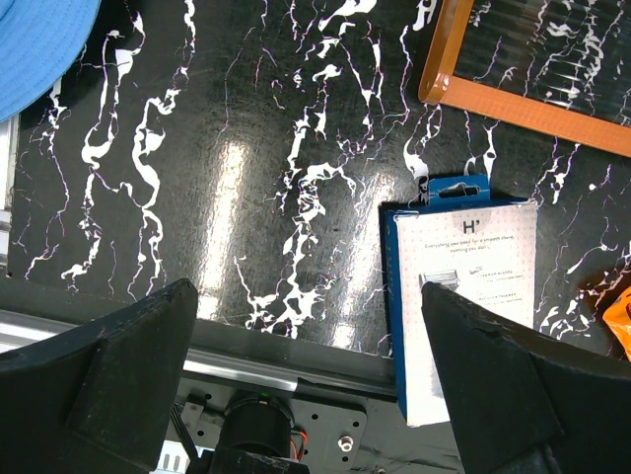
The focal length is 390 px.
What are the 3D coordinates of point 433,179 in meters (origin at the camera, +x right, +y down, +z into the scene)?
(0.094, -0.049, 0.309)

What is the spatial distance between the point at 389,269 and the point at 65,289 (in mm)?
282

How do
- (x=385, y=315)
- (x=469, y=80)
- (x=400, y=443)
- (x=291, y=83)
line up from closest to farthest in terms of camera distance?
(x=469, y=80)
(x=291, y=83)
(x=385, y=315)
(x=400, y=443)

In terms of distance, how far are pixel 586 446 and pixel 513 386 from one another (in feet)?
0.067

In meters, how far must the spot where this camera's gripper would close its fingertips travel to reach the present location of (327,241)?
0.184

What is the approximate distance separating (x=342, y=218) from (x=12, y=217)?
27.4 centimetres

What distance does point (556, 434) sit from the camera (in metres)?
0.070

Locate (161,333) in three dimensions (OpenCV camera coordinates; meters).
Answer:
(-0.045, 0.027, 0.111)

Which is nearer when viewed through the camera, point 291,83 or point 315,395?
point 291,83

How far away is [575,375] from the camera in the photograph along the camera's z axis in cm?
6.6

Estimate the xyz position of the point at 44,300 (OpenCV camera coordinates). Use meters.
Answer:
(-0.240, 0.053, 0.336)

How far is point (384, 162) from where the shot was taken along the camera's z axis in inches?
12.55

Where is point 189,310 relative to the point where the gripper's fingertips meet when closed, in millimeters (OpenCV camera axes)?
(-44, 6, -12)

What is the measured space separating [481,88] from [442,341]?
0.228m

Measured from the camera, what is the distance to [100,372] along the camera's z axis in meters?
0.079

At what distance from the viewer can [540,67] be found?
0.306m

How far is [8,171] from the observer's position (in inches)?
12.07

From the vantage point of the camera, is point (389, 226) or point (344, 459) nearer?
point (389, 226)

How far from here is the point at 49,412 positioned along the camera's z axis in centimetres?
6.4

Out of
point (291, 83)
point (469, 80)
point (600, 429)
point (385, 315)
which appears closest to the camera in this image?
point (600, 429)

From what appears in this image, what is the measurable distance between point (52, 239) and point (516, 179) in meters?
0.396

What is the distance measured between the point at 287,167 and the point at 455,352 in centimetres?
23.0

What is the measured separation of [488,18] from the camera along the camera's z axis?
0.973 feet

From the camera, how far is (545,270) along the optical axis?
13.62 inches

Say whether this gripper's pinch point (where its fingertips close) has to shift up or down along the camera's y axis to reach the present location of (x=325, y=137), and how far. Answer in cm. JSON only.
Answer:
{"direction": "up", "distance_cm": 10.3}

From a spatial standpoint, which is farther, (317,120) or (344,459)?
(344,459)

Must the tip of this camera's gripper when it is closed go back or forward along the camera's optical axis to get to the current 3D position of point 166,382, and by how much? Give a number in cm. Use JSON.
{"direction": "back", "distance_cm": 3.3}
